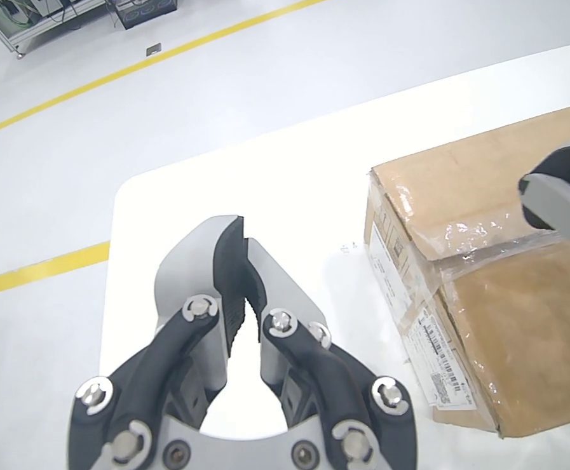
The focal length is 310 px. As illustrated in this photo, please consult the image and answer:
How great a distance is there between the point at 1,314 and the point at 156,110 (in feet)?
4.376

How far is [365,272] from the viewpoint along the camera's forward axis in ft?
1.445

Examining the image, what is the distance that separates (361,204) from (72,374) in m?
1.234

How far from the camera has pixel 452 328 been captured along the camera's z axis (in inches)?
9.60

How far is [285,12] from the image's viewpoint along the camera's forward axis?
1.939 m

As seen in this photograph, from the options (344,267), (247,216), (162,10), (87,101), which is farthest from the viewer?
(162,10)

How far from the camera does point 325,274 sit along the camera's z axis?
0.447m

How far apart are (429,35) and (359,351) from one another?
5.905 ft

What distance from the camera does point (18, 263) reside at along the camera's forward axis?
1326 mm

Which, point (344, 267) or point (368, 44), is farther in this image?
point (368, 44)

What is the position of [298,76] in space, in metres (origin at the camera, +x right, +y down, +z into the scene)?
(0.070, -0.832, 1.610)

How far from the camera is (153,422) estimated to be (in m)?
0.060

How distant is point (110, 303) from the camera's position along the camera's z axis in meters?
0.468

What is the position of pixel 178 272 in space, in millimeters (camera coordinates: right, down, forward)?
(-37, 13, 101)

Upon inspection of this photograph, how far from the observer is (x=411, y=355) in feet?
1.219

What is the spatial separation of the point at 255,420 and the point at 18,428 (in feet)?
4.089

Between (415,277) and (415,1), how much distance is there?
2.108 metres

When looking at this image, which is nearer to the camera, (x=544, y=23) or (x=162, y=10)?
(x=544, y=23)

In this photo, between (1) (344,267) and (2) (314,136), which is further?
(2) (314,136)

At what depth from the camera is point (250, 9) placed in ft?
6.702

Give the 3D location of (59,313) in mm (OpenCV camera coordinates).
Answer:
(-971, 340, 1167)

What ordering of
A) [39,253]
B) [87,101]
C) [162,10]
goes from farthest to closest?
[162,10]
[87,101]
[39,253]

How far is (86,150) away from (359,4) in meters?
1.847
